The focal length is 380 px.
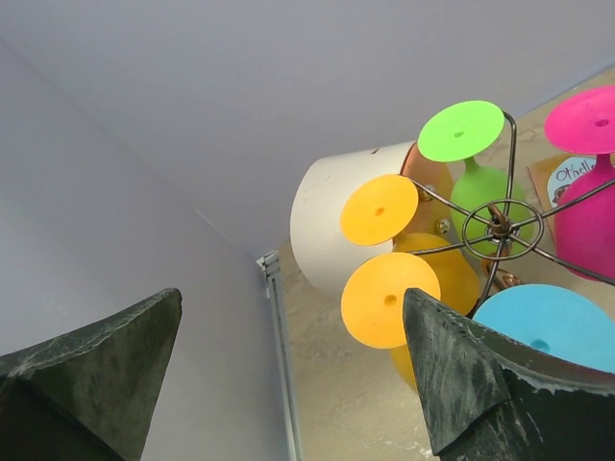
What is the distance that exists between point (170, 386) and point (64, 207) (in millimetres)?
274

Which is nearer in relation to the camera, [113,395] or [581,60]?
[113,395]

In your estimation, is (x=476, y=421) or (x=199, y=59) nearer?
(x=476, y=421)

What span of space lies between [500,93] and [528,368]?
0.79 meters

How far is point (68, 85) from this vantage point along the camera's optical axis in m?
0.58

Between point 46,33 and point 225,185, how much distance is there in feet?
1.19

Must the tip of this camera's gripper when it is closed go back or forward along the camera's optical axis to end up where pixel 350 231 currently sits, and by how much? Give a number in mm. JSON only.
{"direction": "forward", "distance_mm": 185}

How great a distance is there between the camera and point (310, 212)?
0.53m

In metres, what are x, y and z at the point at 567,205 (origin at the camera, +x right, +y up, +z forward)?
(0.191, 0.021, 0.277)

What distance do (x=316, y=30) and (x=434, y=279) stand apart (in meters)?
0.50

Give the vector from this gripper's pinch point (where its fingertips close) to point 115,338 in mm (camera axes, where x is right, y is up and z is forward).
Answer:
(-43, -3, -51)

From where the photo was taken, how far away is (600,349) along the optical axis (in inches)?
7.71

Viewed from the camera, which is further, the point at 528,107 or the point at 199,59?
the point at 528,107

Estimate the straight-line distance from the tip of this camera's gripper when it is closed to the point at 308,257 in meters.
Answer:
0.39

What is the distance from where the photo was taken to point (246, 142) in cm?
70.5

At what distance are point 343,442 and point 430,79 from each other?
2.089 feet

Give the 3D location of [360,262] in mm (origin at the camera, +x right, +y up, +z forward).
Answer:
(63, -38, 490)

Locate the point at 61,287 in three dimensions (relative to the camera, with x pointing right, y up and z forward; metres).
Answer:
(-0.289, -0.062, 0.426)

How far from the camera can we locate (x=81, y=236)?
48.6cm

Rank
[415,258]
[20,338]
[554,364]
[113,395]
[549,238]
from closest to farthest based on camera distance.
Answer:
[554,364], [113,395], [415,258], [20,338], [549,238]

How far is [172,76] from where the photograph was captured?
0.60 metres

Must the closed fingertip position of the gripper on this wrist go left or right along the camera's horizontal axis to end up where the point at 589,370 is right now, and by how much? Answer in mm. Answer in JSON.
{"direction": "right", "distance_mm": 61}

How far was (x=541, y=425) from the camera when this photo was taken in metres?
0.06

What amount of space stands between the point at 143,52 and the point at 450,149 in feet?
1.62

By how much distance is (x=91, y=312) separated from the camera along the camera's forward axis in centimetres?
44.6

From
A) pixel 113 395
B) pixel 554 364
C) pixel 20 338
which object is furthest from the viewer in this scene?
pixel 20 338

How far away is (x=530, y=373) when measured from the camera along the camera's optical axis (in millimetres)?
68
